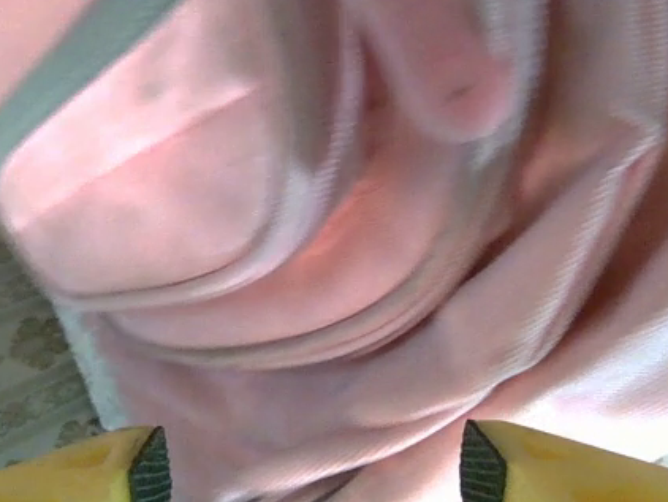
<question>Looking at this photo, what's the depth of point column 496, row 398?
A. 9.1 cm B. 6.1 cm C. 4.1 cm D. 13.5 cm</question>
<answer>D</answer>
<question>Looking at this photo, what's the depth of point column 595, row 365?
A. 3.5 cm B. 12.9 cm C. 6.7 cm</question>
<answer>B</answer>
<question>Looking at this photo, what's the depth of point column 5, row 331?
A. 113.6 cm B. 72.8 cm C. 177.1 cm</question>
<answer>B</answer>
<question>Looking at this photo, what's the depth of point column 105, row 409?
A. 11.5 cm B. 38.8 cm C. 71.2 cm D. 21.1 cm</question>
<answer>C</answer>
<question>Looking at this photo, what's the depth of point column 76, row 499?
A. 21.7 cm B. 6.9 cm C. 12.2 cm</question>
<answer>B</answer>
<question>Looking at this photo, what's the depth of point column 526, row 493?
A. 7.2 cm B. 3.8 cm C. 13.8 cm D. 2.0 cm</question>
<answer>A</answer>
